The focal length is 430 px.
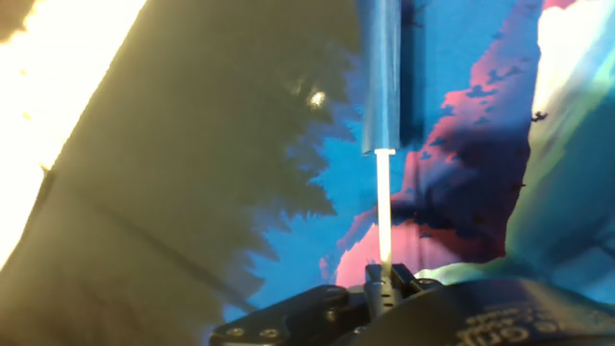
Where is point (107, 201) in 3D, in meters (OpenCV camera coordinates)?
(-0.247, 0.032, 0.521)

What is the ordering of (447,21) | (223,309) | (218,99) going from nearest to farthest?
(447,21)
(218,99)
(223,309)

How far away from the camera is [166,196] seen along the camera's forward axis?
0.514 metres

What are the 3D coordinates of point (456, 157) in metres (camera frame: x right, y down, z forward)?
(0.158, -0.019, 0.479)

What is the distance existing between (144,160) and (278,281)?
0.693 feet

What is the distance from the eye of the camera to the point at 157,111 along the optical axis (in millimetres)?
502

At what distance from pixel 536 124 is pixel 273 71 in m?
0.290

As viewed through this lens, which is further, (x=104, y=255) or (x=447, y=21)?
(x=104, y=255)

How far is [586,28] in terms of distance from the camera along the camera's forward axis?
0.450m

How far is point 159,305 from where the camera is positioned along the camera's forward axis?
20.98 inches

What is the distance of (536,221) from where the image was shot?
1.576ft

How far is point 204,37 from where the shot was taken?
48.6 centimetres

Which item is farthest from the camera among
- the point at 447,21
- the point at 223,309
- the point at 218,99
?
the point at 223,309

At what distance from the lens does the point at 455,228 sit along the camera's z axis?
489 mm

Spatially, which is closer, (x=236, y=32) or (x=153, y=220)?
(x=236, y=32)

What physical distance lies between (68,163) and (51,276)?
14.4 cm

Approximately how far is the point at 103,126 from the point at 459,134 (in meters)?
0.406

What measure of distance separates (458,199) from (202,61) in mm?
326

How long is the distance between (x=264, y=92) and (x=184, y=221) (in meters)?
0.180

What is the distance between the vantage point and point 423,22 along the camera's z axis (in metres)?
0.464

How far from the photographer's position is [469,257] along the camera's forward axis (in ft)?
1.614

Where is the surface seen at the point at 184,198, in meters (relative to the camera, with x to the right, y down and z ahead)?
(-0.152, 0.028, 0.512)

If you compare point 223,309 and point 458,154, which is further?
point 223,309
